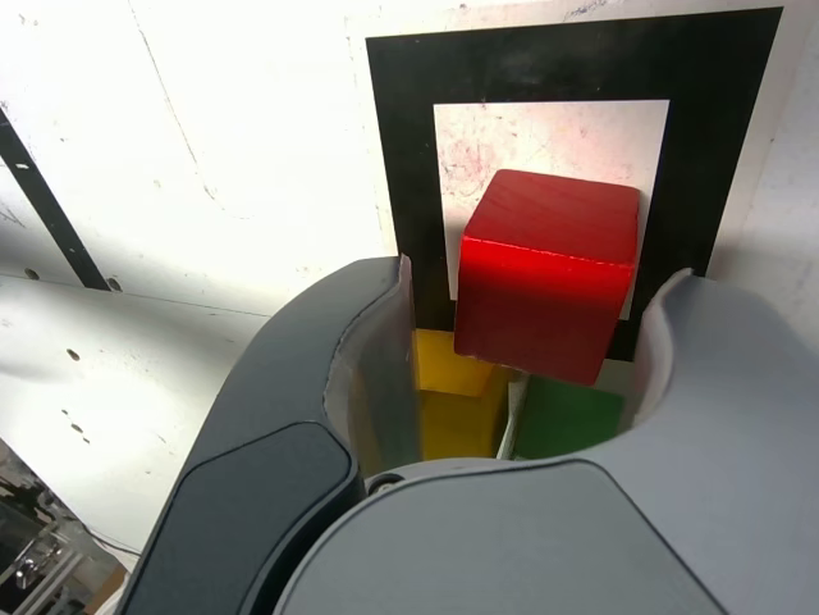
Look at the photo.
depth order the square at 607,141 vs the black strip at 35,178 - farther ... the black strip
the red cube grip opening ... 39 mm
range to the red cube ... 117 mm
